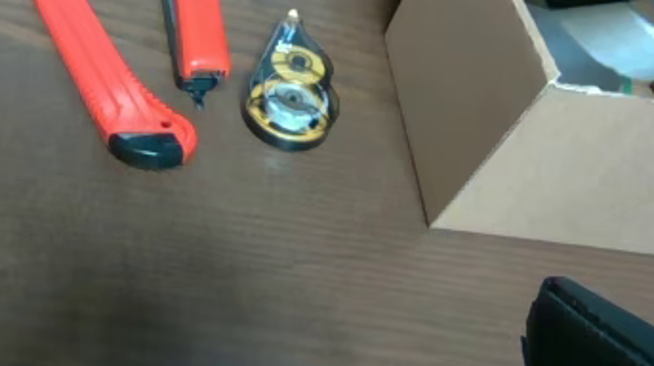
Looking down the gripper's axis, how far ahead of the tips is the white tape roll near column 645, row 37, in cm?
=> roughly 17.3 cm
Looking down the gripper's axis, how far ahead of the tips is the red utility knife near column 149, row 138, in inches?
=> roughly 6.2 in
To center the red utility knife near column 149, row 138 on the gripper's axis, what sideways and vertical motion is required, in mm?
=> left 37 mm, down 62 mm
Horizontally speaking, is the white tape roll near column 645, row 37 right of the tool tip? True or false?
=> true
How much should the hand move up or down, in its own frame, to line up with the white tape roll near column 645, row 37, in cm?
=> down 2.1 cm
